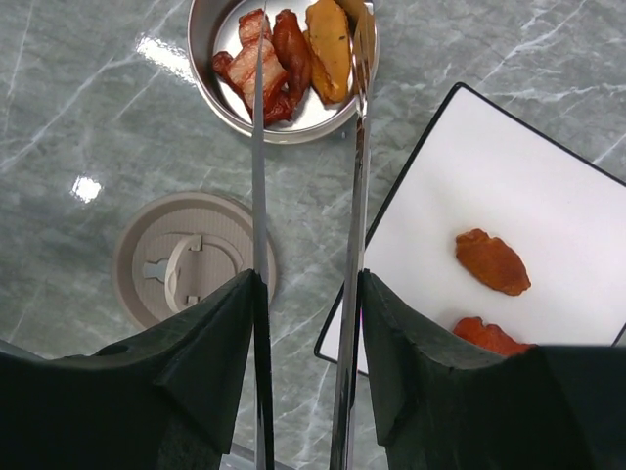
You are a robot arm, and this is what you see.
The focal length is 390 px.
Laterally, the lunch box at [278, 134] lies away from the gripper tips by 2.1 cm left.
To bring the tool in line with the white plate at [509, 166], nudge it right.
